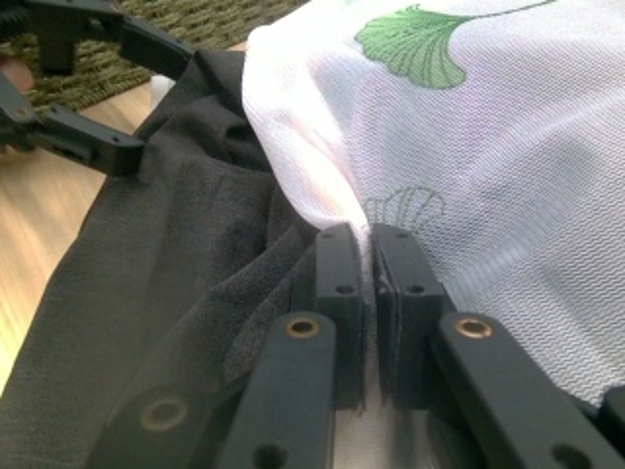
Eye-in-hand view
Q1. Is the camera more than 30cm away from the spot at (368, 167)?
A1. Nope

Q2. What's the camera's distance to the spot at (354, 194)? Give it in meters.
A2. Maybe 0.133m.

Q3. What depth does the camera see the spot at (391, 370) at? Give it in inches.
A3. About 3.2in.

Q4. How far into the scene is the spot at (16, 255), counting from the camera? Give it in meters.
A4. I'd say 0.232m.

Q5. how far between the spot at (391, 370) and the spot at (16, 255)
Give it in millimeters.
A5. About 233mm apart.

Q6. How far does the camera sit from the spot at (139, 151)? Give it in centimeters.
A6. About 21.7cm from the camera.

